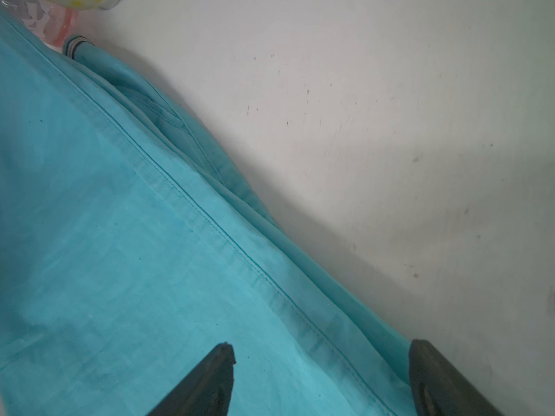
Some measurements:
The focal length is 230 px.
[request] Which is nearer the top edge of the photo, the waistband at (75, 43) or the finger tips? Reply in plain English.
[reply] The waistband at (75, 43) is nearer the top of the photo than the finger tips.
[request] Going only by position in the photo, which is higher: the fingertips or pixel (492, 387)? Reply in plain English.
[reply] In the photo, the fingertips appear higher than pixel (492, 387).
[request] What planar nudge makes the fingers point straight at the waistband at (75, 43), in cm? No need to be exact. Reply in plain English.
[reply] Lining the jaws up with the waistband at (75, 43) requires a translation of 21 cm left and 12 cm up.
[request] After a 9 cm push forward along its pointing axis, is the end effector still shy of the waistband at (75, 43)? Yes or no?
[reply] Yes
